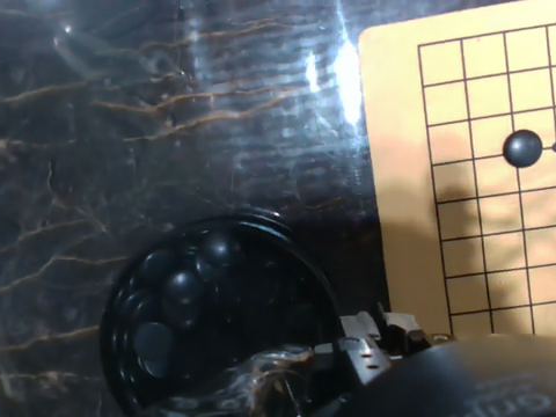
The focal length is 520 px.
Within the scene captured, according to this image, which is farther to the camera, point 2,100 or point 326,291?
point 2,100

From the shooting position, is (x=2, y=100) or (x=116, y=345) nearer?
(x=116, y=345)

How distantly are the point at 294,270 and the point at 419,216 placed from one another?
3.55 inches

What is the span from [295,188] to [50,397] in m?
0.205

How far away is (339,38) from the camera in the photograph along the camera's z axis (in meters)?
0.300

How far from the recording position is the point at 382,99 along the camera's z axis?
302 mm

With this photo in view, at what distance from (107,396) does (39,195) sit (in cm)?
13.3

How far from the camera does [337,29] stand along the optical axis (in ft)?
0.982

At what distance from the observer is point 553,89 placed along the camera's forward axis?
295 mm

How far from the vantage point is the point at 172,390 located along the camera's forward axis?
282 mm

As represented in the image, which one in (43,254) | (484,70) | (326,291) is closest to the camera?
(326,291)

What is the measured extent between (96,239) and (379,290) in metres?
0.174

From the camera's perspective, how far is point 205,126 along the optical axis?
0.310 metres

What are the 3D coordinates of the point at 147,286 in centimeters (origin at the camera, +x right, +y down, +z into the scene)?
(-6.7, 4.0, 27.1)

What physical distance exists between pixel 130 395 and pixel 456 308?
193mm

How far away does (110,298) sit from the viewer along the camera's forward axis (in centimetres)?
27.1

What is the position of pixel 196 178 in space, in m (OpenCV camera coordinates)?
(-0.049, -0.018, 0.314)

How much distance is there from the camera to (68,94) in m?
0.312

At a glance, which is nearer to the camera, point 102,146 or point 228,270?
point 228,270

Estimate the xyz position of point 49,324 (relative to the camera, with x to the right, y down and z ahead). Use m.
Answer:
(-0.143, 0.073, 0.330)

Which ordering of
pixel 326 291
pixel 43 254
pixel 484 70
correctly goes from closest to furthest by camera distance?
1. pixel 326 291
2. pixel 484 70
3. pixel 43 254

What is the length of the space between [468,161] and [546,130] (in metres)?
0.046

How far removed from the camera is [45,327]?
331 mm
